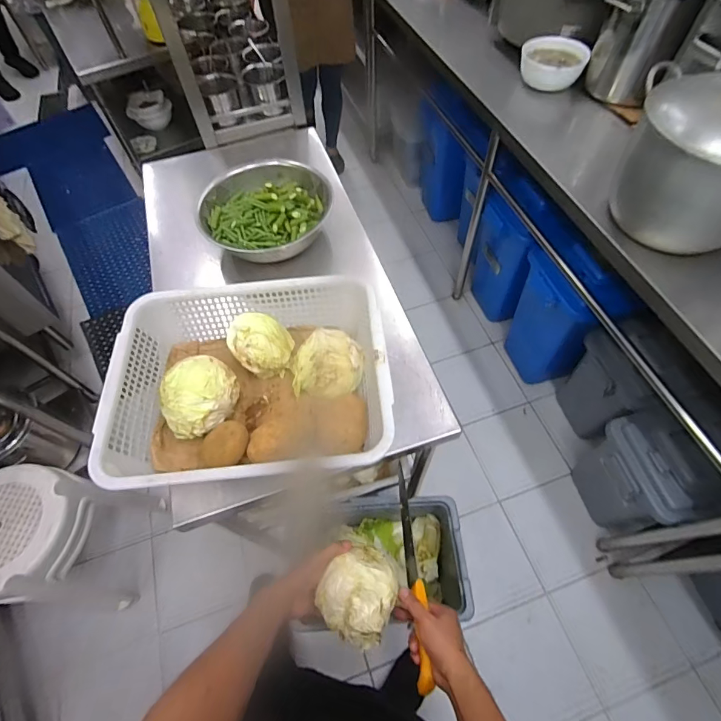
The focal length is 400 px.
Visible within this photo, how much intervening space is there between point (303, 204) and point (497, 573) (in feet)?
4.418

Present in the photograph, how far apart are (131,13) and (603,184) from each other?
2313mm

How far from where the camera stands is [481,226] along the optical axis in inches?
61.90

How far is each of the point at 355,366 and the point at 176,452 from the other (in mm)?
342

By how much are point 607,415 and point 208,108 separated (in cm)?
154.2

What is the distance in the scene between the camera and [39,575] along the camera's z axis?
1.004 metres

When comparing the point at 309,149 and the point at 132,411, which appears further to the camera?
the point at 309,149

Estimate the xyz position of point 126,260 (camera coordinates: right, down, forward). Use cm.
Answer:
(-136.7, -58.2, 233.7)

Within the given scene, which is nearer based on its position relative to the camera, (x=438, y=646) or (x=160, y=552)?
(x=438, y=646)

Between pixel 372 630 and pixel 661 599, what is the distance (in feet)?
3.989

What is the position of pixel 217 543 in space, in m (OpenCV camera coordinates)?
(-0.539, 0.692, 1.513)

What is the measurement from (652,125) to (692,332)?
408 millimetres

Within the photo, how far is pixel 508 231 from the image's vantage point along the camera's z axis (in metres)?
1.451

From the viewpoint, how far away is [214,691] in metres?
0.433

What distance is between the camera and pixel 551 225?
134.5 cm

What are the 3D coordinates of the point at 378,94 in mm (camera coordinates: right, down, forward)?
(105, -1510, 2276)

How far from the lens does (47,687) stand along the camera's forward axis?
1.207 metres

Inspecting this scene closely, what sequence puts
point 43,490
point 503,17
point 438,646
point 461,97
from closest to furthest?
1. point 438,646
2. point 43,490
3. point 503,17
4. point 461,97

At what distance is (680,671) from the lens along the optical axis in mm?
1226

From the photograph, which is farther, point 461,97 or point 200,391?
point 461,97

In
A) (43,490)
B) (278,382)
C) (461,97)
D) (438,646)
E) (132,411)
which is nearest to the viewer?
(438,646)

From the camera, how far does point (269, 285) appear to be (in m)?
0.721

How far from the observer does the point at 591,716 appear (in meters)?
1.202
